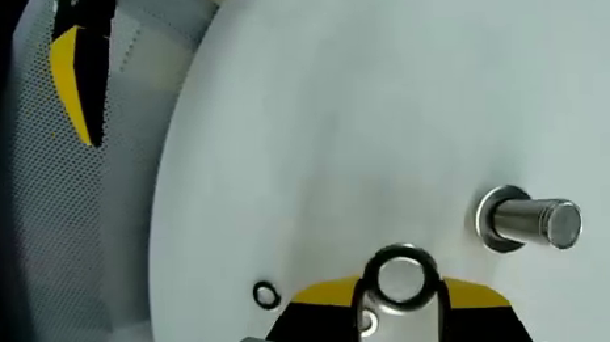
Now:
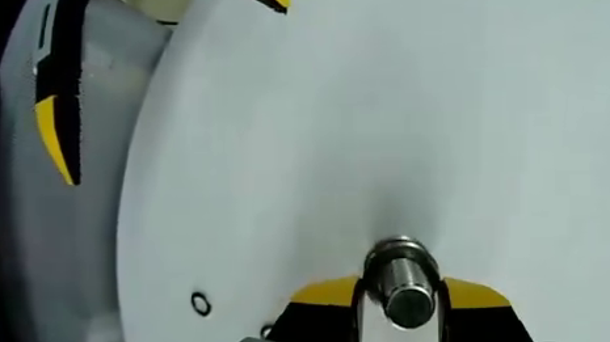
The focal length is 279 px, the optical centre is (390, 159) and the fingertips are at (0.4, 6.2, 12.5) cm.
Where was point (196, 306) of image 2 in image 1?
[259, 298]
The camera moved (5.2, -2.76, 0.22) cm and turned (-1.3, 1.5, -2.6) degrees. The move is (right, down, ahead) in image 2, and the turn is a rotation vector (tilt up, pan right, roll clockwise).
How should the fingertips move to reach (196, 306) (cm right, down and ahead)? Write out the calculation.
Same point in image 1: (259, 298)
Lens distortion: too large to triangulate
Depth ≈ 14.2 cm
Right of the camera ≈ -13.8 cm
Down from the camera ≈ 10.5 cm
From the fingertips = (right, down, depth) - fingertips = (-13.8, 10.5, 14.2) - (0.4, 6.2, 12.5) = (-14.2, 4.3, 1.7) cm
Between the fingers? no
